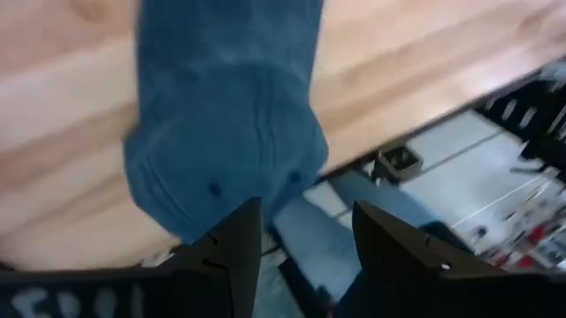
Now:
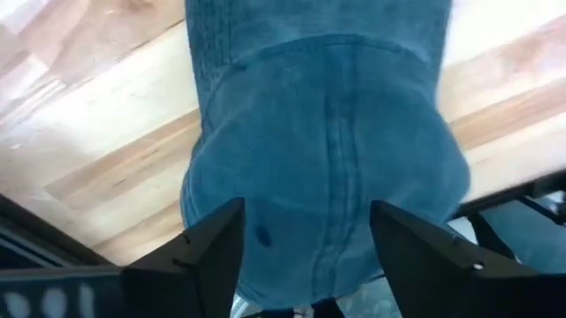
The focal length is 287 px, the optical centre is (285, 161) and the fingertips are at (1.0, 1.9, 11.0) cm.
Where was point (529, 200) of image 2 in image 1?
[358, 168]
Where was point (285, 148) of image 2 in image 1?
[231, 131]
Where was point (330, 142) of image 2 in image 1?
[258, 128]
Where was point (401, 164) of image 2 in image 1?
[298, 140]
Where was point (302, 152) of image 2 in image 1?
[243, 133]
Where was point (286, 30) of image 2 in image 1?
[228, 58]
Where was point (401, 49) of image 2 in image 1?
[293, 73]
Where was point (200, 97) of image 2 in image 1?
[142, 93]
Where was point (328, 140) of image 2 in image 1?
[256, 127]
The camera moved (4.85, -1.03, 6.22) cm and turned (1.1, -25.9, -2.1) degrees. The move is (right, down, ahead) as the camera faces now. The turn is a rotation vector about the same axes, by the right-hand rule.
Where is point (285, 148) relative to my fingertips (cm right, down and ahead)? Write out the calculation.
Same point in image 1: (231, 131)
Lens distortion: small
Corrected for the turn = (231, 131) rotated by (-1.1, 25.9, 2.1) degrees = (364, 137)
Parallax in x = 364 - 285 = 79 px
Pixels from centre = 364 - 285 = 79 px
Depth = (focal length * move right - pixels from centre * move ahead) / parallax = (287 * 4.85 - 79 * 6.22) / 79 = (1391.95 - 491.38) / 79 = 900.57 / 79 = 11.4 cm
Right of the camera = (x - centre x) * depth / focal length = (285 - 285) * 11.4 / 287 = 0.0 cm
Down from the camera = (y - centre y) * depth / focal length = (148 - 161) * 11.4 / 287 = -0.5 cm
Offset = (right, down, depth) - fingertips = (0.0, -0.5, 11.4) - (1.0, 1.9, 11.0) = (-1.0, -2.4, 0.4) cm
If I closed now, would that point be between the fingertips? no
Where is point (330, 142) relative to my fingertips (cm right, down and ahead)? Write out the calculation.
Same point in image 1: (258, 128)
Lens distortion: small
Corrected for the turn = (258, 128) rotated by (-1.1, 25.9, 2.1) degrees = (394, 133)
Parallax in x = 394 - 330 = 64 px
Pixels from centre = 394 - 285 = 109 px
Depth = (focal length * move right - pixels from centre * move ahead) / parallax = (287 * 4.85 - 109 * 6.22) / 64 = (1391.95 - 677.98) / 64 = 713.97 / 64 = 11.2 cm
Right of the camera = (x - centre x) * depth / focal length = (330 - 285) * 11.2 / 287 = 1.8 cm
Down from the camera = (y - centre y) * depth / focal length = (142 - 161) * 11.2 / 287 = -0.7 cm
Offset = (right, down, depth) - fingertips = (1.8, -0.7, 11.2) - (1.0, 1.9, 11.0) = (0.8, -2.6, 0.2) cm
If I closed now, would that point be between the fingertips? no
